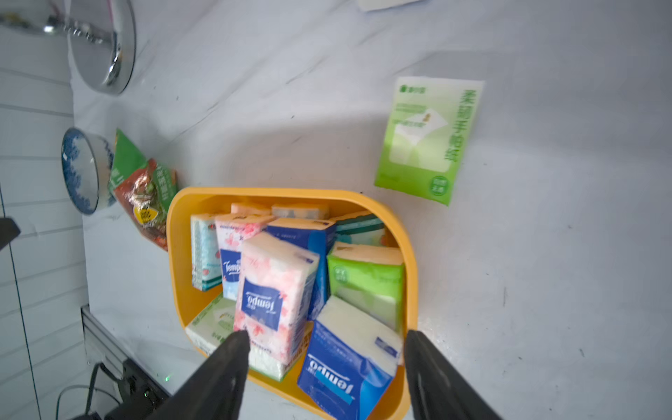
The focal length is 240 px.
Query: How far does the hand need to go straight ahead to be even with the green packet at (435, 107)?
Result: 10.1 cm
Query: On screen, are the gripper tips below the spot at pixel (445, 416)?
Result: no
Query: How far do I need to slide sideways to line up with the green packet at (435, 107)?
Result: 6.8 cm right
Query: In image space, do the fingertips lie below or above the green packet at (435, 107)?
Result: below
